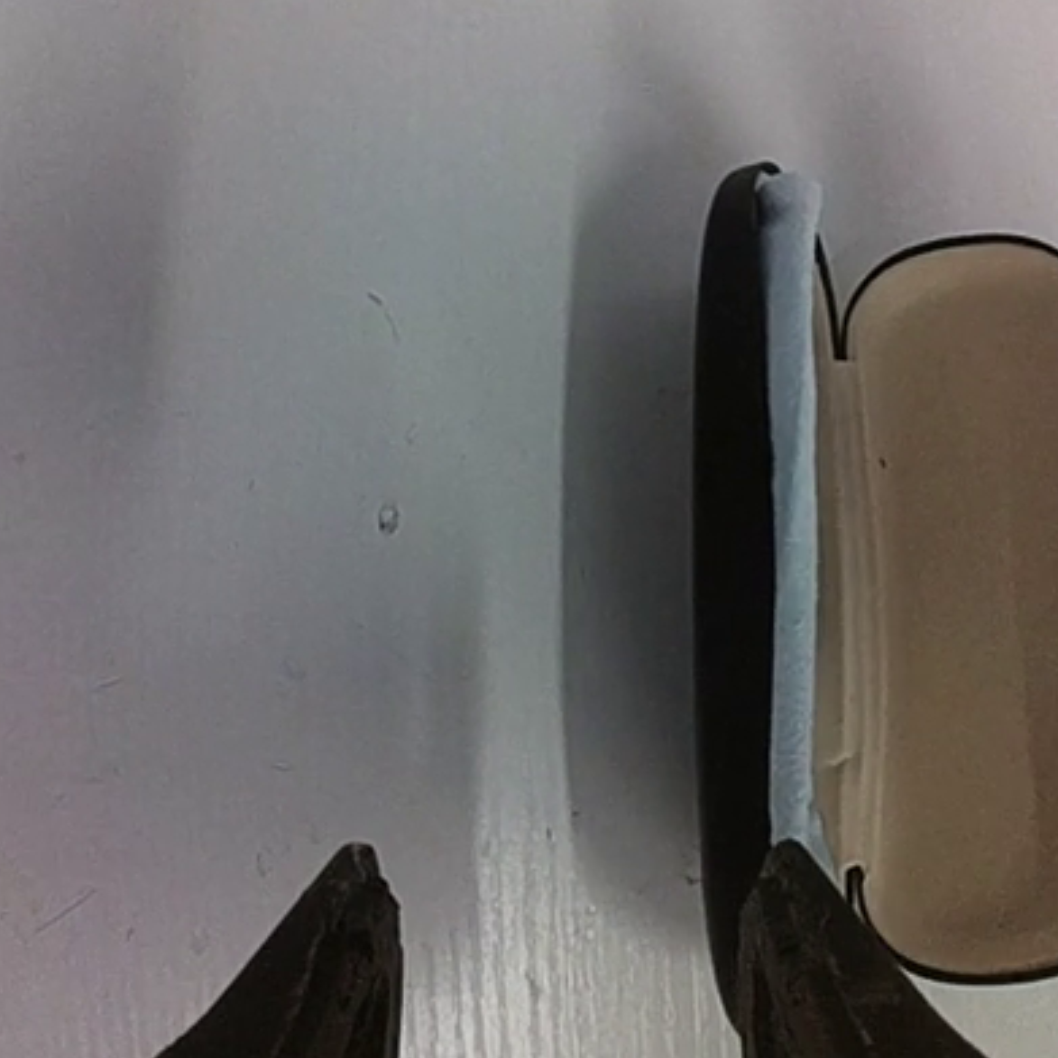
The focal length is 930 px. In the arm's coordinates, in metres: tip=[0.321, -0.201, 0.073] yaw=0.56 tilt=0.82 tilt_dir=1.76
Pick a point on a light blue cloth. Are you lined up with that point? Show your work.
Light blue cloth: at (788, 201)
Where the gripper would land if lowered vertically: (440, 816)
Offset right in the image ≈ 0.043 m
Offset up in the image ≈ 0.102 m
Image right, in the arm's axes = (cos(yaw), sin(yaw)) = (cos(0.56), sin(0.56)) = (0.847, 0.531)
Image up, in the arm's axes = (-sin(yaw), cos(yaw)) = (-0.531, 0.847)
Move = offset right × image right + offset up × image up = 0.043 × (0.847, 0.531) + 0.102 × (-0.531, 0.847) = (-0.018, 0.109) m
Goal = tip + move = (0.321, -0.201) + (-0.018, 0.109) = (0.303, -0.092) m
Distance to move = √((-0.018)² + 0.109²) = 0.110 m
Lined up (within 0.02 m)? 0.110 ≥ 0.02, so no
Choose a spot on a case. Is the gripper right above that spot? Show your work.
Case: at (921, 591)
Where the gripper would land if lowered vertically: (440, 816)
Offset right in the image ≈ 0.100 m
Offset up in the image ≈ 0.042 m
Image right, in the arm's axes = (cos(yaw), sin(yaw)) = (cos(0.56), sin(0.56)) = (0.847, 0.531)
Image up, in the arm's axes = (-sin(yaw), cos(yaw)) = (-0.531, 0.847)
Move = offset right × image right + offset up × image up = 0.100 × (0.847, 0.531) + 0.042 × (-0.531, 0.847) = (0.062, 0.089) m
Goal = tip + move = (0.321, -0.201) + (0.062, 0.089) = (0.383, -0.112) m
Distance to move = √(0.062² + 0.089²) = 0.108 m
Lined up (within 0.02 m)? 0.108 ≥ 0.02, so no
